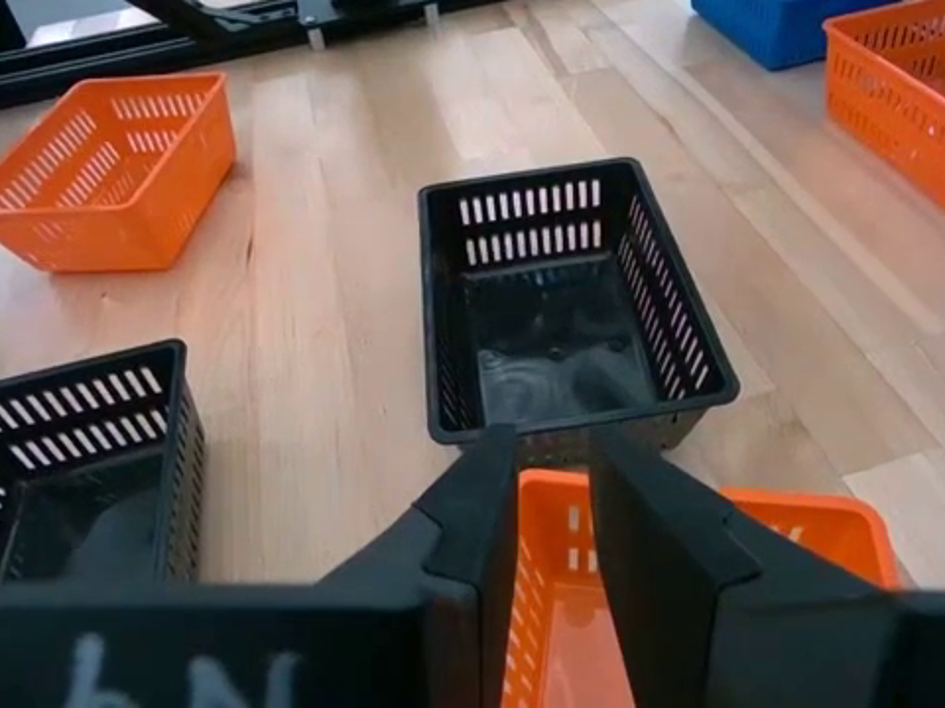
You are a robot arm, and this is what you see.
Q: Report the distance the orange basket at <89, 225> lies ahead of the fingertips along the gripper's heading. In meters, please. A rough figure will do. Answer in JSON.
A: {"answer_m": 0.26}
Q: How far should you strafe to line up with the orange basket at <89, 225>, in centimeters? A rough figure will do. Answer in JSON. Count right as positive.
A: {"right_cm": -24}
